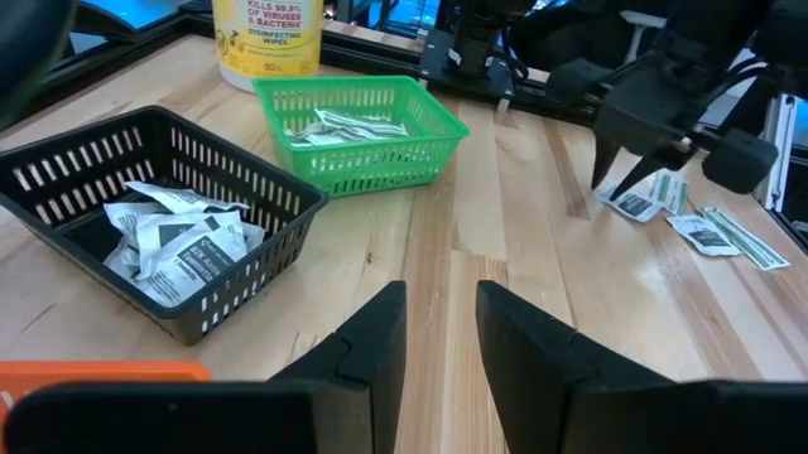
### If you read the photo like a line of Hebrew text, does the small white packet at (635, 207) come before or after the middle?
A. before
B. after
A.

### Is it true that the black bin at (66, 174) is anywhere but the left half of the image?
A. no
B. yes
A.

